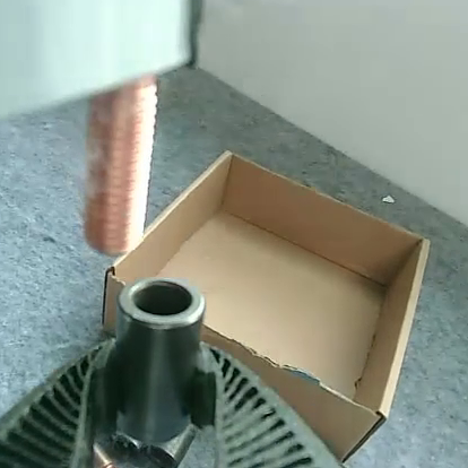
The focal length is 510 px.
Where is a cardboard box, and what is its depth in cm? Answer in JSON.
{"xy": [310, 282], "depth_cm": 36.0}
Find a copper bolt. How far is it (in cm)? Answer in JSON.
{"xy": [121, 126], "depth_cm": 6.9}
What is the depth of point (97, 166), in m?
0.073
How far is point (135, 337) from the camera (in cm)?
10.2
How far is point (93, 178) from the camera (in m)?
0.076
